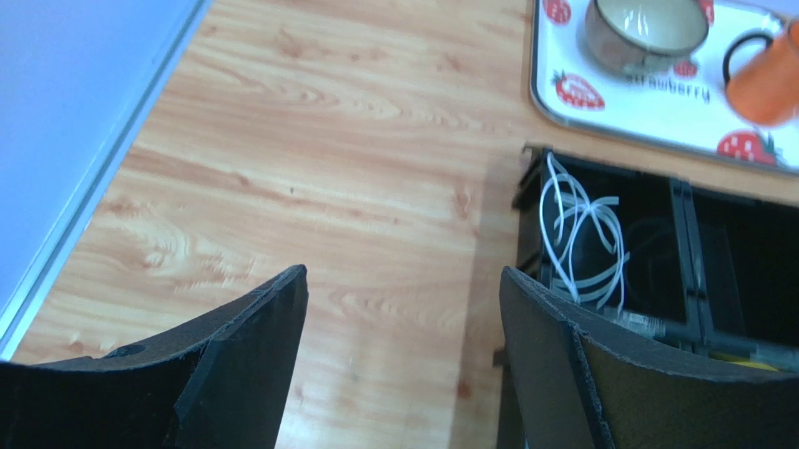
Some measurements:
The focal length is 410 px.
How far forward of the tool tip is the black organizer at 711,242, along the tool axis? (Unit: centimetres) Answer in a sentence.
Counting only the direction the gripper points, the black organizer at 711,242 is ahead of the jaw tips by 17.3 centimeters.
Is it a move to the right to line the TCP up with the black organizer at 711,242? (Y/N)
Y
